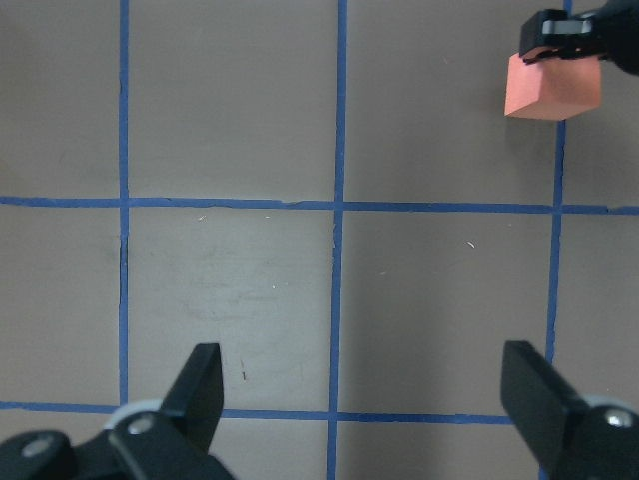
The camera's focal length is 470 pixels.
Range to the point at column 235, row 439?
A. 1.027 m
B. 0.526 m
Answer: B
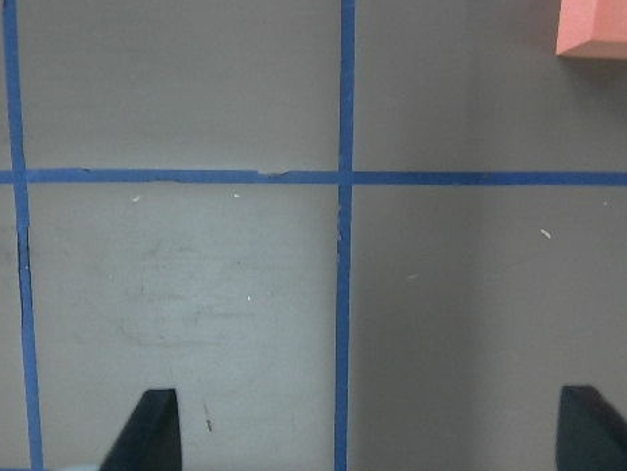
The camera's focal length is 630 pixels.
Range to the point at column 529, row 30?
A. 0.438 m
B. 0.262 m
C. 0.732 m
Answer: A
